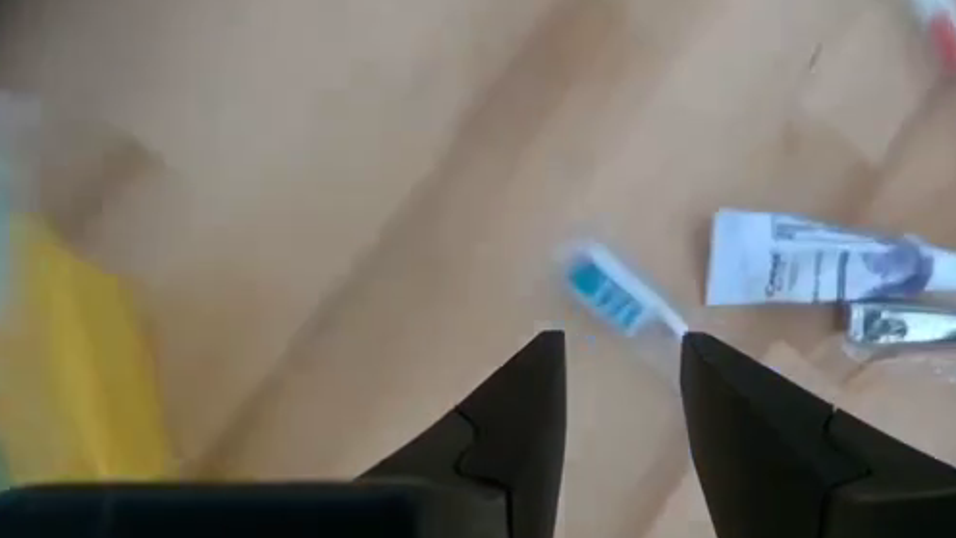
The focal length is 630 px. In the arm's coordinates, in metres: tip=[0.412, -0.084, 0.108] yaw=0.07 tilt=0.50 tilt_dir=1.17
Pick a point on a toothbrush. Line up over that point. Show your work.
Toothbrush: pixel (935, 8)
Spot straight below the gripper: (523, 341)
Error right in the image ≈ 0.160 m
Error up in the image ≈ 0.129 m
Image right, in the arm's axes = (cos(yaw), sin(yaw)) = (cos(0.07), sin(0.07)) = (0.998, 0.070)
Image up, in the arm's axes = (-sin(yaw), cos(yaw)) = (-0.070, 0.998)
Move = error right × image right + error up × image up = 0.160 × (0.998, 0.070) + 0.129 × (-0.070, 0.998) = (0.151, 0.140) m
Goal = tip + move = (0.412, -0.084) + (0.151, 0.140) = (0.563, 0.056) m
Length of the move = √(0.151² + 0.140²) = 0.206 m
Lined up to begin with (within 0.02 m)? 0.206 ≥ 0.02, so no
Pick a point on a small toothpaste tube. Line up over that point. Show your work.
Small toothpaste tube: pixel (789, 259)
Spot straight below the gripper: (523, 341)
Error right in the image ≈ 0.092 m
Error up in the image ≈ 0.029 m
Image right, in the arm's axes = (cos(yaw), sin(yaw)) = (cos(0.07), sin(0.07)) = (0.998, 0.070)
Image up, in the arm's axes = (-sin(yaw), cos(yaw)) = (-0.070, 0.998)
Move = error right × image right + error up × image up = 0.092 × (0.998, 0.070) + 0.029 × (-0.070, 0.998) = (0.090, 0.035) m
Goal = tip + move = (0.412, -0.084) + (0.090, 0.035) = (0.502, -0.049) m
Length of the move = √(0.090² + 0.035²) = 0.097 m
Lined up to begin with (within 0.02 m)? 0.097 ≥ 0.02, so no
